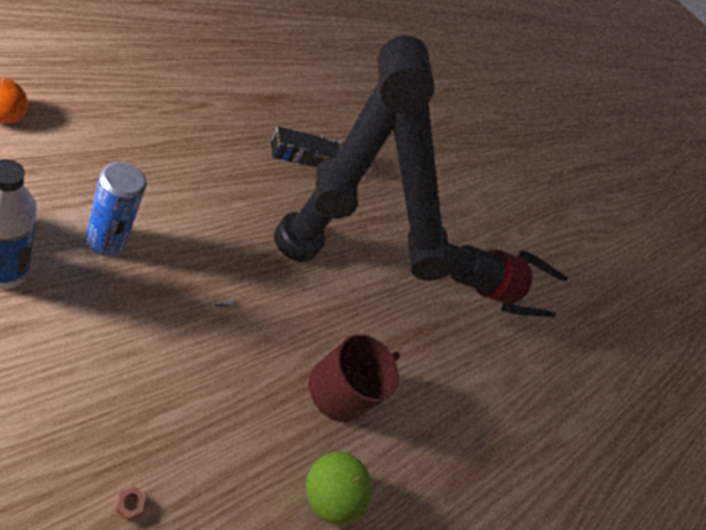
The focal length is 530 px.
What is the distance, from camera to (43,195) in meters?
0.671

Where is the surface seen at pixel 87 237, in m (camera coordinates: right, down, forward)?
(-0.344, -0.035, 0.656)

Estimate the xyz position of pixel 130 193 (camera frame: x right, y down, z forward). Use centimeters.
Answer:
(-25.6, -8.3, 58.5)

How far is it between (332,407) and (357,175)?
1.006 feet

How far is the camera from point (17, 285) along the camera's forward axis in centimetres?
59.4

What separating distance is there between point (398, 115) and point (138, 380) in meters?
0.438

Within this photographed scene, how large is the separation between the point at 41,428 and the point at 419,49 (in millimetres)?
579

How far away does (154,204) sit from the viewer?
2.478 feet

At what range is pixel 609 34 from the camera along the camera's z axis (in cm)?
253.3

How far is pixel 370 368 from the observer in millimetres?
758

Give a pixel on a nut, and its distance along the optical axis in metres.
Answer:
[137, 497], 0.545 metres

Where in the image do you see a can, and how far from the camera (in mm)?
[115, 208], 595 mm

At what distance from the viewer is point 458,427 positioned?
827 mm

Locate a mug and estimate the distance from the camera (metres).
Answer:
(360, 373), 0.775 metres

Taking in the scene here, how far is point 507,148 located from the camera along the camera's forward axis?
140.3 centimetres

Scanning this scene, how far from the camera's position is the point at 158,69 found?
912 mm

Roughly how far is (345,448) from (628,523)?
1.642 feet
